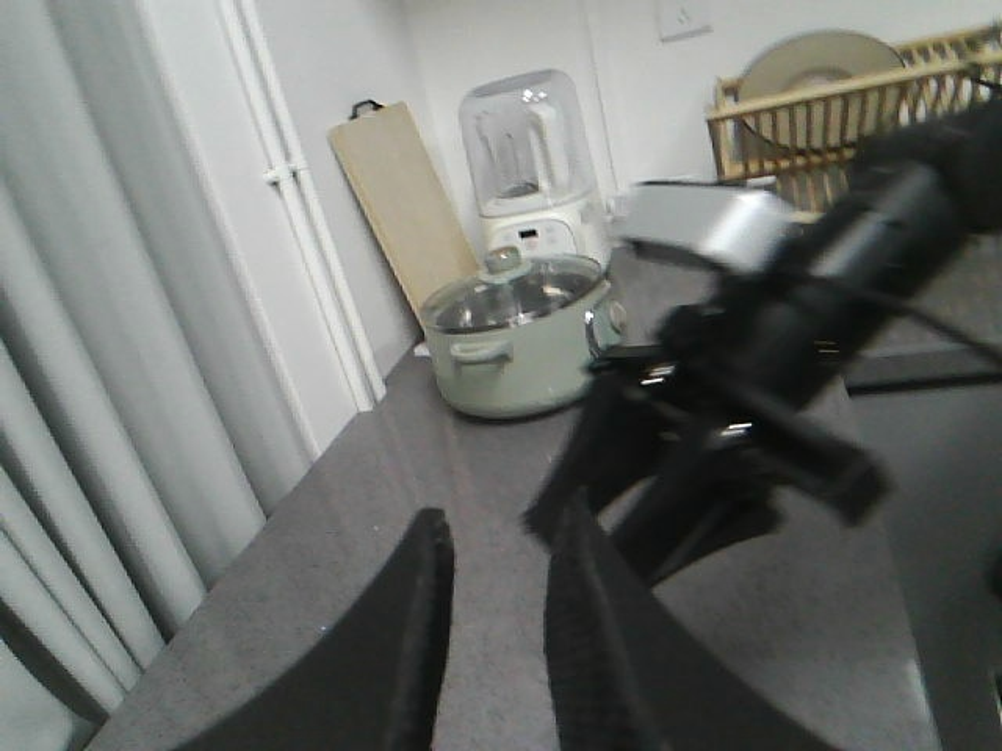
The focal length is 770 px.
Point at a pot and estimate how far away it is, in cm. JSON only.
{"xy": [517, 332], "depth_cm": 87.1}
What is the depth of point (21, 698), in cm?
61.6
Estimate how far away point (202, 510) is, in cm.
82.5
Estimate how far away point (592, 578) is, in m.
0.091
